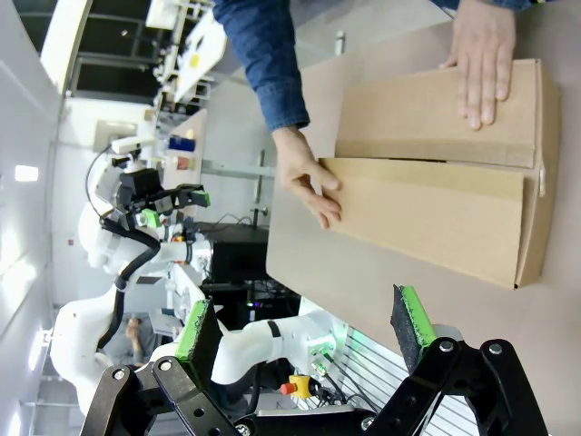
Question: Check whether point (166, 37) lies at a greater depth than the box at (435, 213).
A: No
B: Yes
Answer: B: Yes

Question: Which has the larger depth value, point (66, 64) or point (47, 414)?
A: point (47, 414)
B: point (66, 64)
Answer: B: point (66, 64)

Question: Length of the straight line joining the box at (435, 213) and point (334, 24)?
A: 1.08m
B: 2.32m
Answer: B: 2.32m

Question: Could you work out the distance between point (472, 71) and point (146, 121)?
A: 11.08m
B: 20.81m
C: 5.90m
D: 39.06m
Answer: C: 5.90m

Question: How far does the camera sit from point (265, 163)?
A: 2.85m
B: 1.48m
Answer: A: 2.85m

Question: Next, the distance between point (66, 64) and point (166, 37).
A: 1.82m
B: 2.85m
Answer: A: 1.82m

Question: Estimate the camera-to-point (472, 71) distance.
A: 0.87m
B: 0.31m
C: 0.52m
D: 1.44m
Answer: B: 0.31m

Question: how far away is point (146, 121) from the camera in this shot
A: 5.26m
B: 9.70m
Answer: A: 5.26m

